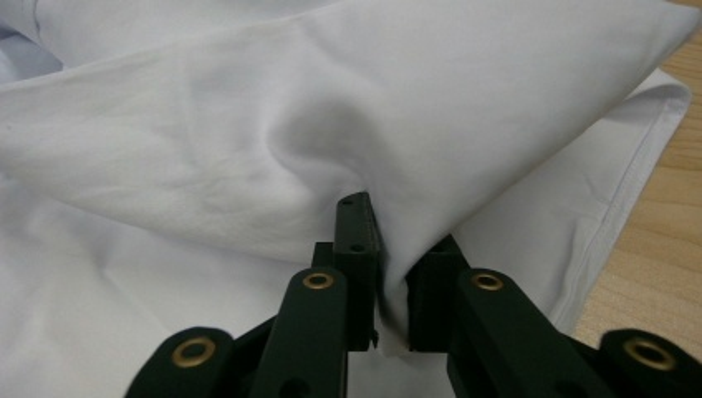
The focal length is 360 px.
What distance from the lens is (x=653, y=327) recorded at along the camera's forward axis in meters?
0.105

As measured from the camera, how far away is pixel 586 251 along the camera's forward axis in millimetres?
95

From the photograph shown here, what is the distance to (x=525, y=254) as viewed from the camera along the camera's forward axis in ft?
0.308

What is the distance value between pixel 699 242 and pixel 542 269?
6.9 cm

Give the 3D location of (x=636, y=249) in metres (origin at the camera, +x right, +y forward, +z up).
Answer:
(0.094, 0.117, -0.017)

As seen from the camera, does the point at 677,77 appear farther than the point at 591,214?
Yes

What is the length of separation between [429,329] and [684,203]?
0.115 m

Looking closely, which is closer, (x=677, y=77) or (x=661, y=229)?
(x=661, y=229)

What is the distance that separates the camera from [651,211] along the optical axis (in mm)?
123

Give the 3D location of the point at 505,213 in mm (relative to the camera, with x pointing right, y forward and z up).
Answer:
(42, 98, -4)

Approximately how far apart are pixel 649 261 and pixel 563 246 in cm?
4.6

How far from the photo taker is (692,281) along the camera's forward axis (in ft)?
0.363

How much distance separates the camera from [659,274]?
112mm

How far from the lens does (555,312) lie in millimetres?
90

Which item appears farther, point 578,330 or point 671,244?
point 671,244

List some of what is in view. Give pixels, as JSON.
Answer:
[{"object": "shirt", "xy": [373, 108]}]

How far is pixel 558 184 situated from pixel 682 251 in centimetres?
5.6

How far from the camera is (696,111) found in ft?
0.474
